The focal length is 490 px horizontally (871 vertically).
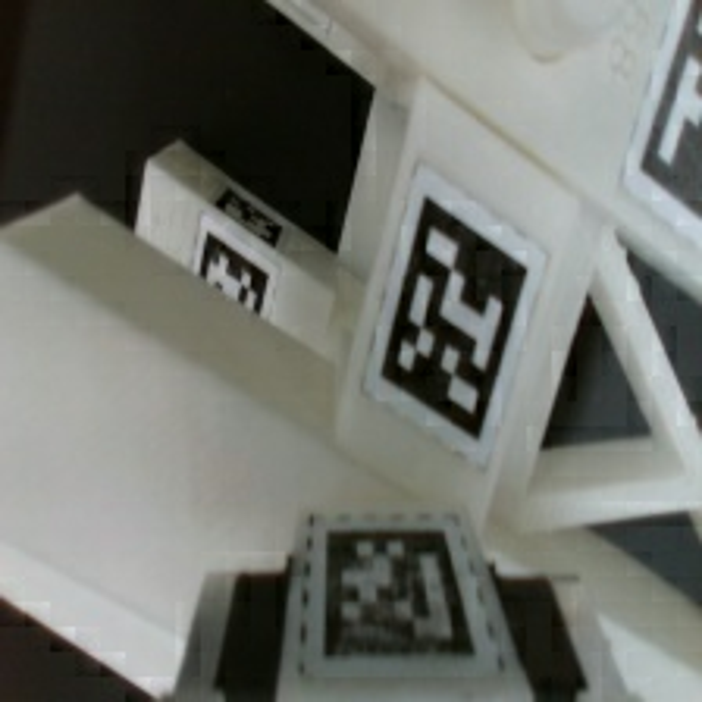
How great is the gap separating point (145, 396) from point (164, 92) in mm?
110

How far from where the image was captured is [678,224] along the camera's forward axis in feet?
0.28

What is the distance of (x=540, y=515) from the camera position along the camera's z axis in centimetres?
10.4

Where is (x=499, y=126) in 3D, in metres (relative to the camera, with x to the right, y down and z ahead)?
(0.024, -0.020, 0.083)

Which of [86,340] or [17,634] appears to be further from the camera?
[17,634]

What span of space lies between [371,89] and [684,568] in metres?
0.17

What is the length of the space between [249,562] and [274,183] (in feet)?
0.35

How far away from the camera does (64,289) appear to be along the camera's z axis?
84mm

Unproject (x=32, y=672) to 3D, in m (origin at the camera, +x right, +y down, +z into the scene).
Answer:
(-0.139, 0.079, 0.212)

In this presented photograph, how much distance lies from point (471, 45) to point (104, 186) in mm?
150

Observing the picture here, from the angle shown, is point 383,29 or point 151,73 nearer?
point 383,29

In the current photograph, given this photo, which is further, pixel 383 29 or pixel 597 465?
pixel 597 465

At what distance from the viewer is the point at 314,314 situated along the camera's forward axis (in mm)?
158

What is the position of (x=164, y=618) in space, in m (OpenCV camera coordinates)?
(-0.036, 0.029, 0.093)

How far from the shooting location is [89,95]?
0.18 m

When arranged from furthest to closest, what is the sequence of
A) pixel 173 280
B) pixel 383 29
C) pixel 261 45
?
1. pixel 261 45
2. pixel 173 280
3. pixel 383 29

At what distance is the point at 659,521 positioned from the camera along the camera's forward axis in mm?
206

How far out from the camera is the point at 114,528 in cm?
9.0

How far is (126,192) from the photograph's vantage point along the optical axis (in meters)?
0.18

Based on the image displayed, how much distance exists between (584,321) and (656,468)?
0.291 feet

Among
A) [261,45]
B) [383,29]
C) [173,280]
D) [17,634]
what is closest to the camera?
[383,29]

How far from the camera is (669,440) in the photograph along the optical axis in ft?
0.35
